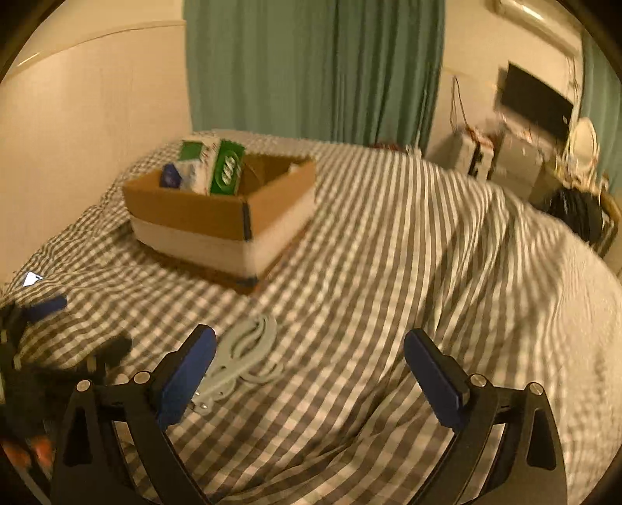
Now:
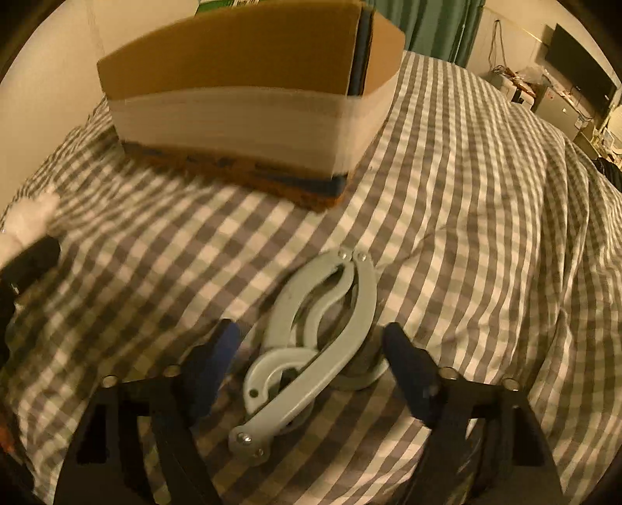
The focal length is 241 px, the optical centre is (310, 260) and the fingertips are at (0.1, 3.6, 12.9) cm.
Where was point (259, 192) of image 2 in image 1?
[217, 284]
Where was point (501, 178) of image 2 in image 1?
[396, 253]
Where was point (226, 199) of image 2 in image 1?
[200, 287]
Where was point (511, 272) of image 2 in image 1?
[386, 322]
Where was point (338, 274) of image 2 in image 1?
[257, 327]
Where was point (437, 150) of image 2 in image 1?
[343, 243]
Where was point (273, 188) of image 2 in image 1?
[224, 283]
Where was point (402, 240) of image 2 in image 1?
[300, 309]
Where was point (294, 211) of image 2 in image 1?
[235, 294]
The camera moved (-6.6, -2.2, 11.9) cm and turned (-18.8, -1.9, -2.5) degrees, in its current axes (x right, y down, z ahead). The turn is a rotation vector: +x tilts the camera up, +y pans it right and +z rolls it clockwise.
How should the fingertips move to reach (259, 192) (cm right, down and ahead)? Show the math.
Match in image 1: (217, 284)
Lens distortion: too large to triangulate
Estimated depth: about 14.2 cm
Right of the camera: about -3.2 cm
Down from the camera: about -4.2 cm
Offset = (right, down, depth) - fingertips = (-3.2, -4.2, 14.2) - (0.1, 3.6, 12.9) = (-3.3, -7.8, 1.3) cm
Between the fingers? no
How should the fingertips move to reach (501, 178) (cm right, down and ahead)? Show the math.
Match in image 1: (396, 253)
Lens distortion: too large to triangulate
Estimated depth: about 18.1 cm
Right of the camera: about 20.0 cm
Down from the camera: about -8.6 cm
Offset = (right, down, depth) - fingertips = (20.0, -8.6, 18.1) - (0.1, 3.6, 12.9) = (19.9, -12.2, 5.2) cm
Between the fingers? no
